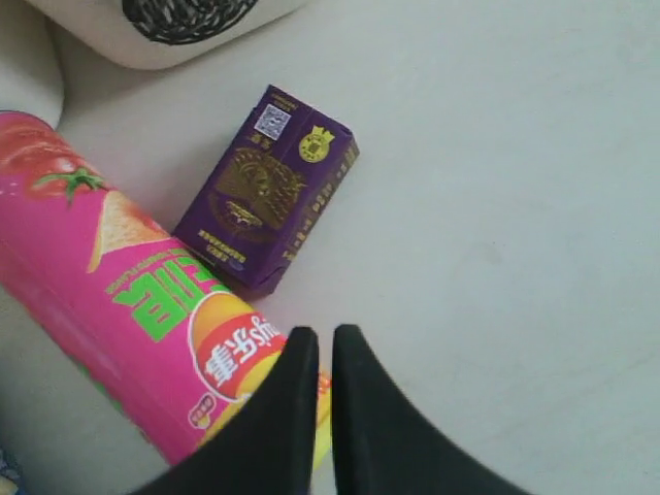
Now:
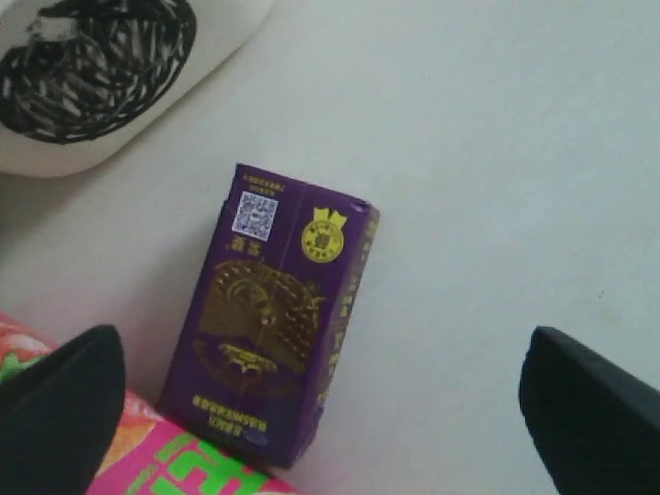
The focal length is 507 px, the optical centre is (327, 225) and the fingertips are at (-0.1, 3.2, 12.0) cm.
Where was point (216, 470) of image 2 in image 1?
[204, 272]
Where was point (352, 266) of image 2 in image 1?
[329, 175]
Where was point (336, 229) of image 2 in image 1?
[325, 142]
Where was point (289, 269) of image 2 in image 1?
[286, 162]
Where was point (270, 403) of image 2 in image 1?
[251, 245]
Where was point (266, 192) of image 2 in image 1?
[284, 108]
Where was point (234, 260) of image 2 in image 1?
[250, 148]
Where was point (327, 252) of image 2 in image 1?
[315, 155]
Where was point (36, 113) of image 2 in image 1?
[145, 10]
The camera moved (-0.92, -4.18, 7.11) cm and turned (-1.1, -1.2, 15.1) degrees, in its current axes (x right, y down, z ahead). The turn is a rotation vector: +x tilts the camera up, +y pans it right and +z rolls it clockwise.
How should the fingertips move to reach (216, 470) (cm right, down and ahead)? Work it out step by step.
Same point in image 1: (204, 272)
Lens distortion: small
Corrected for the turn = (204, 272) rotated by (1.1, 1.2, -15.1) degrees = (230, 291)
Shift in y = 291 - 470 = -179 px
Pixels from centre = 291 - 225 = 66 px
Depth = (focal length * move down - pixels from centre * move ahead) / shift = (507 * (-4.18) - 66 * 7.11) / (-179) = (-2119.26 - 469.26) / (-179) = -2588.52 / (-179) = 14.5 cm
Right of the camera = (x - centre x) * depth / focal length = (216 - 327) * 14.5 / 507 = -3.2 cm
Down from the camera = (y - centre y) * depth / focal length = (470 - 225) * 14.5 / 507 = 7.0 cm
From the fingertips = (right, down, depth) - fingertips = (-3.2, 7.0, 14.5) - (-0.1, 3.2, 12.0) = (-3.1, 3.8, 2.5) cm
Between the fingers? no
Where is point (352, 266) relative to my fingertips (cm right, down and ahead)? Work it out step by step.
Same point in image 1: (329, 175)
Lens distortion: small
Corrected for the turn = (329, 175) rotated by (1.1, 1.2, -15.1) degrees = (325, 165)
Shift in y = 165 - 266 = -101 px
Pixels from centre = 165 - 225 = -60 px
Depth = (focal length * move down - pixels from centre * move ahead) / shift = (507 * (-4.18) - (-60) * 7.11) / (-101) = (-2119.26 - (-426.6)) / (-101) = -1692.66 / (-101) = 16.8 cm
Right of the camera = (x - centre x) * depth / focal length = (352 - 327) * 16.8 / 507 = 0.8 cm
Down from the camera = (y - centre y) * depth / focal length = (266 - 225) * 16.8 / 507 = 1.4 cm
From the fingertips = (right, down, depth) - fingertips = (0.8, 1.4, 16.8) - (-0.1, 3.2, 12.0) = (0.9, -1.8, 4.8) cm
Between the fingers? no
